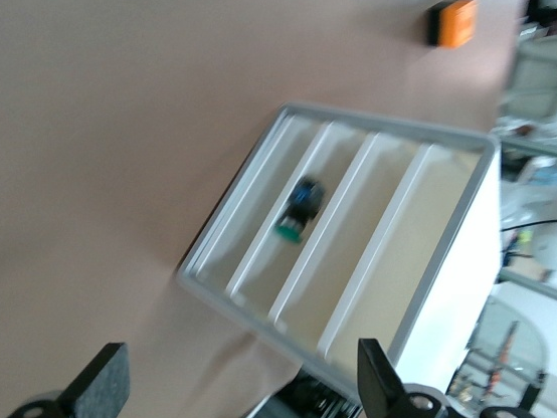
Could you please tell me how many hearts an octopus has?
An octopus has three hearts.
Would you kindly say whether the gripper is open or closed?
It is open
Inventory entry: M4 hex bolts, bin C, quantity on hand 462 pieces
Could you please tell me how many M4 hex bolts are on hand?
There are 462 pieces of M4 hex bolts on hand.
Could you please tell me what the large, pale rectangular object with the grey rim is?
It is a tray or organizer divided into long compartments.
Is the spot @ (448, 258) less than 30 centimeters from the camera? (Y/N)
N
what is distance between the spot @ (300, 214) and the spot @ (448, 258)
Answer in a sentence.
The 3D distance between the spot @ (300, 214) and the spot @ (448, 258) comes to 18.1 centimeters.
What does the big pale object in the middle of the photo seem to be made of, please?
Plastic, it seems
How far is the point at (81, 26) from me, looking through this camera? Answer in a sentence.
The point at (81, 26) lies at roughly 33.2 centimeters from the camera.
